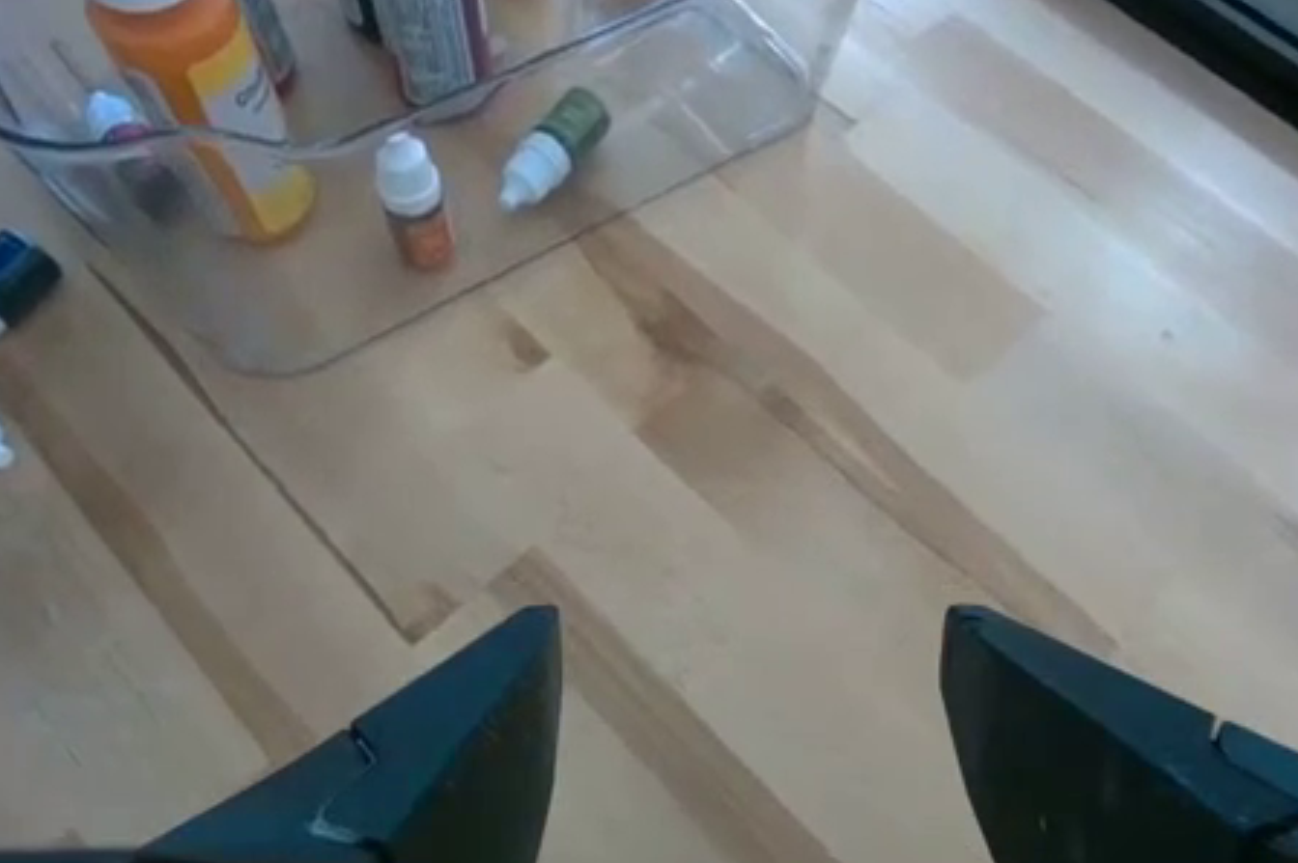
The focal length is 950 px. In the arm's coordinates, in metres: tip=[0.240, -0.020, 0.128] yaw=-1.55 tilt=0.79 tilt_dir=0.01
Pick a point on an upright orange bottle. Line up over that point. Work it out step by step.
Upright orange bottle: at (195, 85)
Where the gripper would land: (722, 805)
Offset right in the image ≈ -0.137 m
Offset up in the image ≈ 0.172 m
Image right, in the arm's axes = (cos(yaw), sin(yaw)) = (cos(-1.55), sin(-1.55)) = (0.021, -1.000)
Image up, in the arm's axes = (-sin(yaw), cos(yaw)) = (1.000, 0.021)
Move = offset right × image right + offset up × image up = -0.137 × (0.021, -1.000) + 0.172 × (1.000, 0.021) = (0.169, 0.141) m
New position = tip + move = (0.240, -0.020) + (0.169, 0.141) = (0.409, 0.121) m
Distance to move = √(0.169² + 0.141²) = 0.220 m
Already lined up (within 0.02 m)? 0.220 ≥ 0.02, so no
